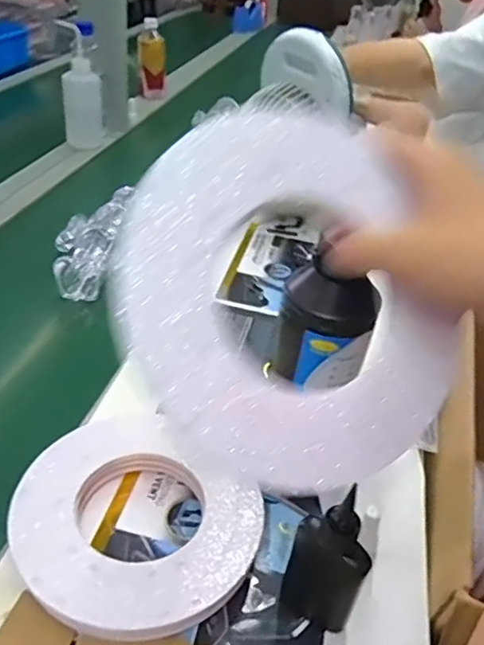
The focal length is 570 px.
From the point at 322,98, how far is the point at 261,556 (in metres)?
0.67

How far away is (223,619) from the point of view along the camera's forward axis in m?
0.42

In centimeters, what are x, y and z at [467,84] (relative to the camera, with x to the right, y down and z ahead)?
(42.9, -45.3, 108.0)

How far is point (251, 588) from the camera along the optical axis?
449 millimetres

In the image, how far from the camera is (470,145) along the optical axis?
1.22 m

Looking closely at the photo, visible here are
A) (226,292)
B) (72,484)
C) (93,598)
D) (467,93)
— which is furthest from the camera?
(467,93)

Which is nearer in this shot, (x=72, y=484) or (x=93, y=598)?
(x=93, y=598)

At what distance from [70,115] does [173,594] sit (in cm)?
98.7

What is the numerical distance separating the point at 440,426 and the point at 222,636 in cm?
30.6

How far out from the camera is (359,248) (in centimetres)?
32.1

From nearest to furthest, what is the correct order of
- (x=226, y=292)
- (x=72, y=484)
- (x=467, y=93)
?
(x=72, y=484), (x=226, y=292), (x=467, y=93)

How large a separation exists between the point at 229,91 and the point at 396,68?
737mm

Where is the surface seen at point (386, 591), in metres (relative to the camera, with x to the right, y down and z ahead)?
(0.116, 0.216, 0.449)

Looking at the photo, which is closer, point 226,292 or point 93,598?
point 93,598

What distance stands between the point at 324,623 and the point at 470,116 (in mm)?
1057

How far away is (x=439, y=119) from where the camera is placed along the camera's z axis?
3.721ft

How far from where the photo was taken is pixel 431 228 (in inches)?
12.04

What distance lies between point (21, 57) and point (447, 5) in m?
1.57

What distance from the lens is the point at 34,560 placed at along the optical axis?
1.318 ft

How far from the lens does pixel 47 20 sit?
1.86 meters

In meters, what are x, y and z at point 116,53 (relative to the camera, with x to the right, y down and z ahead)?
(-0.256, -0.551, 1.174)

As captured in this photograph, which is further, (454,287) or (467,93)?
(467,93)

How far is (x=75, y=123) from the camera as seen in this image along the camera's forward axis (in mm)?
1140
